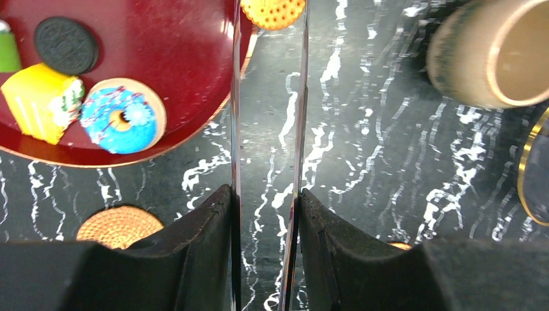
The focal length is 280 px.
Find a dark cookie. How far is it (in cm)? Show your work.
Pixel: (65, 44)
Endpoints: (55, 70), (76, 20)
Size in pixels = √((76 - 55)² + (70 - 20)²) = 54 px
Real size ≈ 4.5 cm
Distance from the camera = focal length · real size / size in pixels = 280 · 4.5 / 54 = 23.3 cm
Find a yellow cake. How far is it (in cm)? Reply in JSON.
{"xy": [39, 100], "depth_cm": 21.6}
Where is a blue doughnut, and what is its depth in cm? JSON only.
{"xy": [122, 116], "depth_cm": 25.7}
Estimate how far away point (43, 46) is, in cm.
22.9
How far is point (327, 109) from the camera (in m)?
0.308
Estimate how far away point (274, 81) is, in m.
0.288
